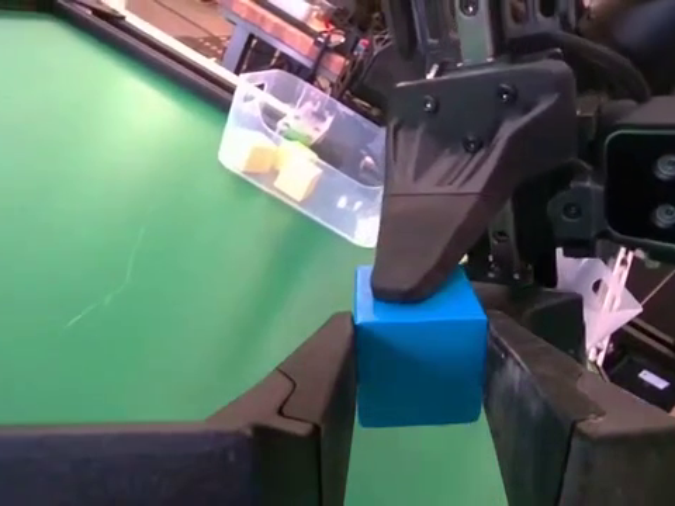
**Question:** how far away is pixel [130, 42] from the camera in this shot
**Answer:** 55.0 centimeters.

**Question:** What depth does the camera see pixel [421, 241] at?
**Answer:** 11.0 centimeters.

**Question:** I'd like the distance from the camera to pixel [466, 155].
**Answer:** 12.5 centimeters.

**Question:** Let me know whether pixel [270, 204] is farther from the camera than 100 centimeters. Reply YES or NO.
**Answer:** NO.

**Question:** How far does the camera sit from pixel [193, 321]?
**Answer:** 26.7 centimeters.

**Question:** Which has the larger depth value, pixel [416, 255] or pixel [668, 151]?
**Answer:** Pixel [668, 151].

